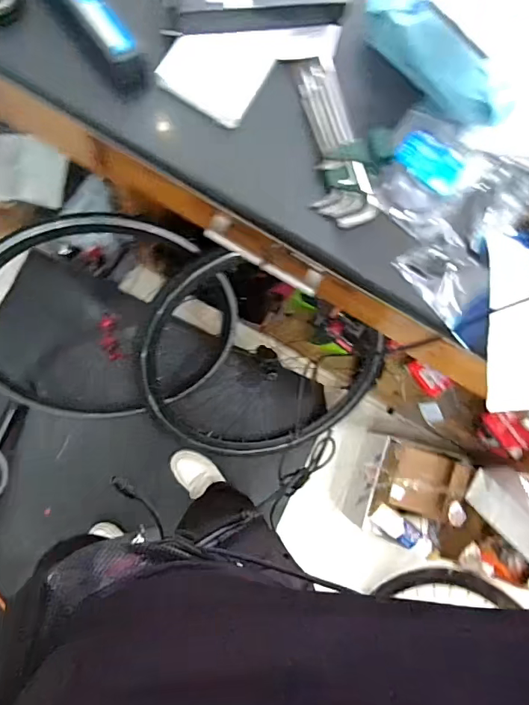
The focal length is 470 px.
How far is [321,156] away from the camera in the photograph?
1.951 ft

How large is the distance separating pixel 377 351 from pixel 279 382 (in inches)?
11.40

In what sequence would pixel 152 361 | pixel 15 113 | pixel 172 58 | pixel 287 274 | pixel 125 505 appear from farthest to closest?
pixel 125 505
pixel 152 361
pixel 15 113
pixel 287 274
pixel 172 58

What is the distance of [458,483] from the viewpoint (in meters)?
1.24

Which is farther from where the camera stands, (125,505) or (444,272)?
(125,505)

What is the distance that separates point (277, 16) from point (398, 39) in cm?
14.7

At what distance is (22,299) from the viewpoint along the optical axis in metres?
1.33

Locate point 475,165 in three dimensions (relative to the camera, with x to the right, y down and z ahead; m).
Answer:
(0.270, -0.237, 0.629)

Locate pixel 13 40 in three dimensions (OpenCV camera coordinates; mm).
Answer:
(-310, -380, 593)

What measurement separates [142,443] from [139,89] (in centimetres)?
110.3

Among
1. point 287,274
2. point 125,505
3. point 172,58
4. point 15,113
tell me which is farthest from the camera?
point 125,505

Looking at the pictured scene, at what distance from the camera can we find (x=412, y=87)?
2.065ft

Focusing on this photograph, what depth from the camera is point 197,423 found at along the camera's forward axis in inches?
53.06

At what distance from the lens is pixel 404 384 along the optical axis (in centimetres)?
137.1

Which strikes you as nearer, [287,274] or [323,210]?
[323,210]

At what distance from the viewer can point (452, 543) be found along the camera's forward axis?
4.157ft

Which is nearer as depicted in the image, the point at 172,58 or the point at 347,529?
the point at 172,58

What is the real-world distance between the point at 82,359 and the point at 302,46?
1083 mm

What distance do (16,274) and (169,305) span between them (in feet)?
1.78

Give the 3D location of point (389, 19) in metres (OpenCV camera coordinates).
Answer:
(0.146, -0.389, 0.585)

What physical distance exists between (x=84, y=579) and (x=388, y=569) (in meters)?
1.13

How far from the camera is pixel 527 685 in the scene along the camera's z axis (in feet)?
0.62

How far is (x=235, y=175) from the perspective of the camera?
24.78 inches
